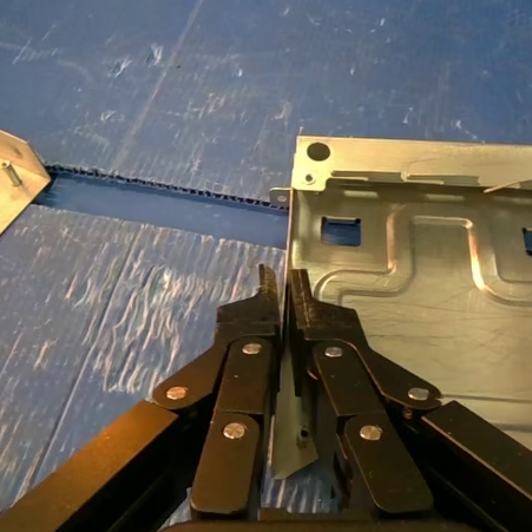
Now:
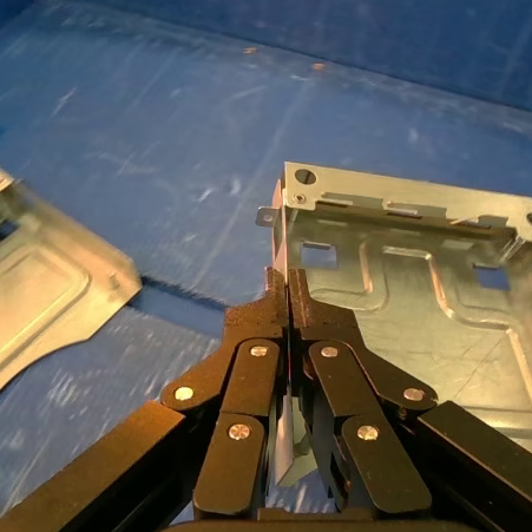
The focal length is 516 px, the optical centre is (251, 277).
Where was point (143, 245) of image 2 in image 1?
[50, 132]
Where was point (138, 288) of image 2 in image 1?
[47, 181]
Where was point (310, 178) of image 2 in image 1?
moved
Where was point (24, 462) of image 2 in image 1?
out of view
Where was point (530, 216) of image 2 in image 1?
moved
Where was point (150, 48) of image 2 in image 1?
out of view
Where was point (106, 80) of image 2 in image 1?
out of view
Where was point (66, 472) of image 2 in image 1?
on the gripper
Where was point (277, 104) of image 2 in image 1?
out of view
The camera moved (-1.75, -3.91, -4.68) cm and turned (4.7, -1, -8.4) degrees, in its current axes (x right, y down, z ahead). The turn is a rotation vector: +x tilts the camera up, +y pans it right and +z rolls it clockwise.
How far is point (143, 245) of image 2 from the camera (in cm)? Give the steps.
Match in image 1: (50, 132)
Lens distortion: small
With the camera's turn undone = (50, 132) rotated by (-4.7, 1, 8.4) degrees = (84, 151)
Shift in y = 151 - 245 = -94 px
Pixels from centre = 151 - 277 = -126 px
Depth = (focal length * move down - pixels from centre * move ahead) / shift = (516 * (-3.91) - (-126) * (-4.68)) / (-94) = (-2017.56 - 589.68) / (-94) = -2607.24 / (-94) = 27.7 cm
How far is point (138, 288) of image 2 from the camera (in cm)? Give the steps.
Match in image 1: (47, 181)
Lens distortion: small
With the camera's turn undone = (47, 181) rotated by (-4.7, 1, 8.4) degrees = (73, 197)
Shift in y = 197 - 288 = -91 px
Pixels from centre = 197 - 277 = -80 px
Depth = (focal length * move down - pixels from centre * move ahead) / shift = (516 * (-3.91) - (-80) * (-4.68)) / (-91) = (-2017.56 - 374.4) / (-91) = -2391.96 / (-91) = 26.3 cm
